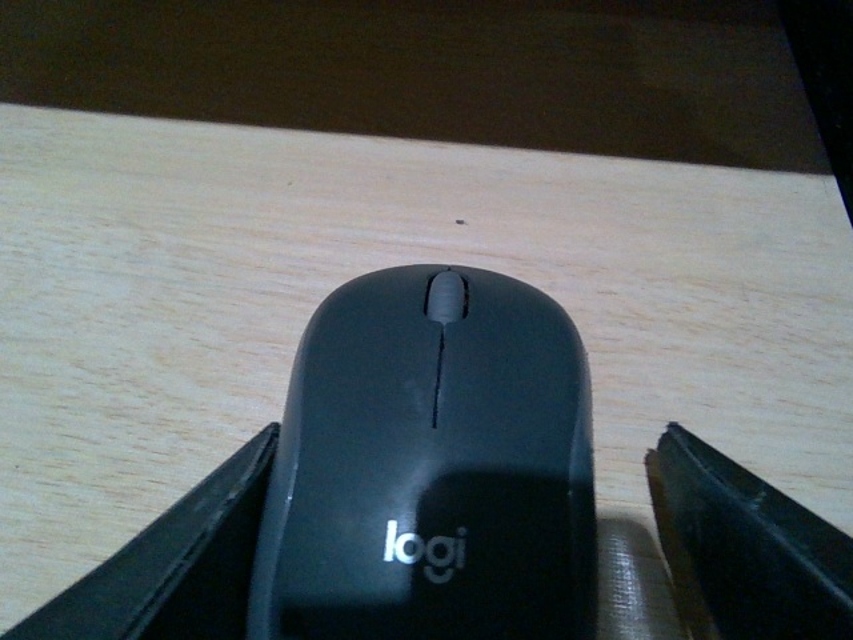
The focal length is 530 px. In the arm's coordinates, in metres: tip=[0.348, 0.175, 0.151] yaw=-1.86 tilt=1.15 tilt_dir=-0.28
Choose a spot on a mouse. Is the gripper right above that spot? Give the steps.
Mouse: at (441, 442)
Spot straight below the gripper: (468, 445)
Offset right in the image ≈ -0.005 m
Offset up in the image ≈ -0.007 m
Image right, in the arm's axes = (cos(yaw), sin(yaw)) = (cos(-1.86), sin(-1.86)) = (-0.285, -0.958)
Image up, in the arm's axes = (-sin(yaw), cos(yaw)) = (0.958, -0.285)
Move = offset right × image right + offset up × image up = -0.005 × (-0.285, -0.958) + (-0.007) × (0.958, -0.285) = (-0.005, 0.007) m
Target = tip + move = (0.348, 0.175) + (-0.005, 0.007) = (0.343, 0.182) m
Length of the move = √((-0.005)² + 0.007²) = 0.009 m
Lined up (within 0.02 m)? 0.009 < 0.02, so yes
